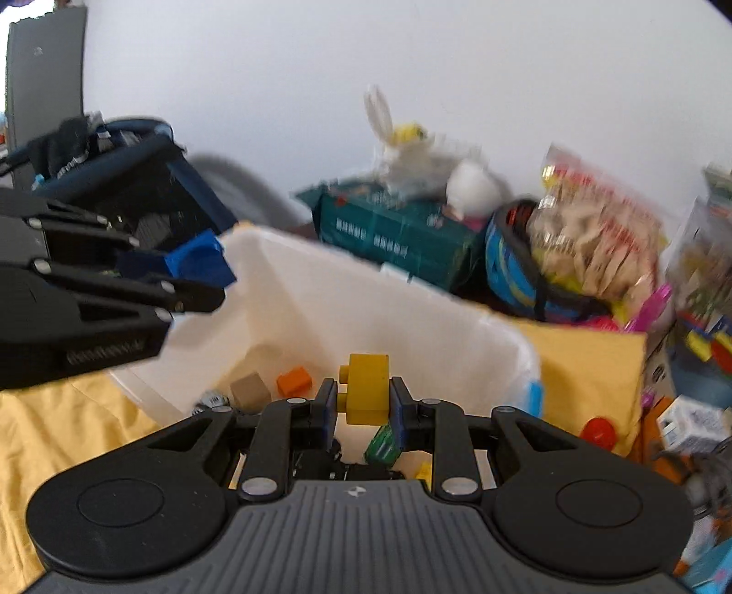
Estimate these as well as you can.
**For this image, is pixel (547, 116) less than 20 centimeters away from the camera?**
no

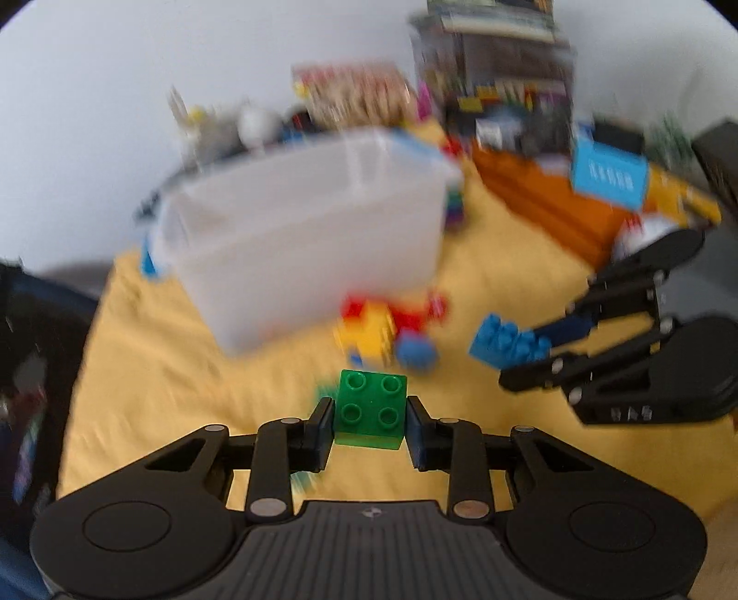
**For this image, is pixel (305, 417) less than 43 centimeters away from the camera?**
yes

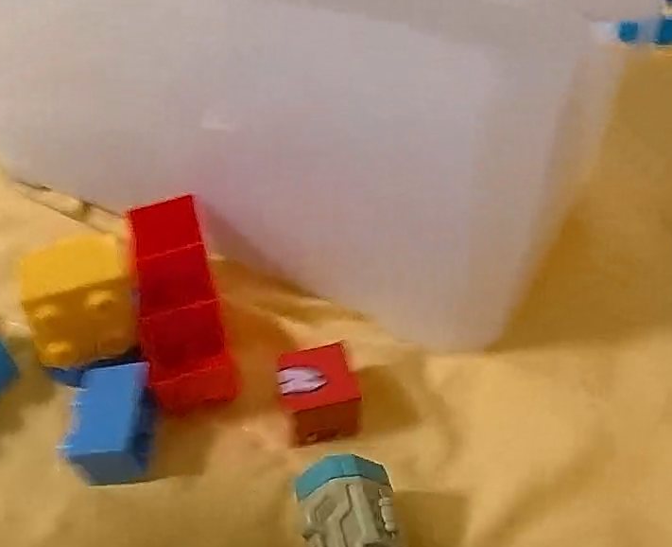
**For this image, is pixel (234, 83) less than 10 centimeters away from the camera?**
no

